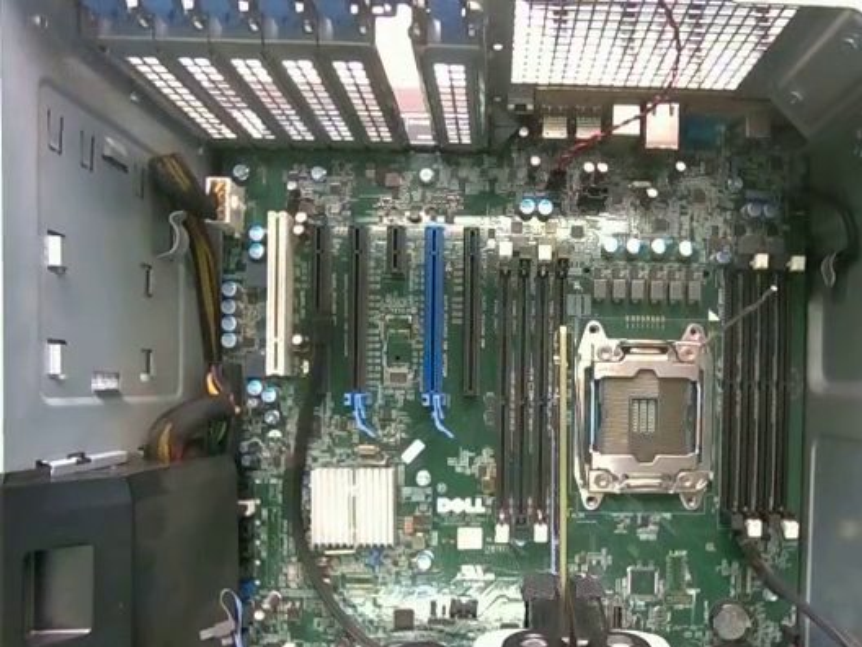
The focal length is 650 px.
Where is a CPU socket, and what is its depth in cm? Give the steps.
Pixel: (644, 417)
Edges: (643, 339), (643, 492)
Span in the image = 492 − 339 = 153 px
True span ≈ 8.5 cm
Depth = focal length × true span ÷ span in the image = 650 × 8.5 ÷ 153 = 36.1 cm
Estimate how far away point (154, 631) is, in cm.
25.3
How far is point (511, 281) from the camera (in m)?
0.35
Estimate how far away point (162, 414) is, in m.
0.29
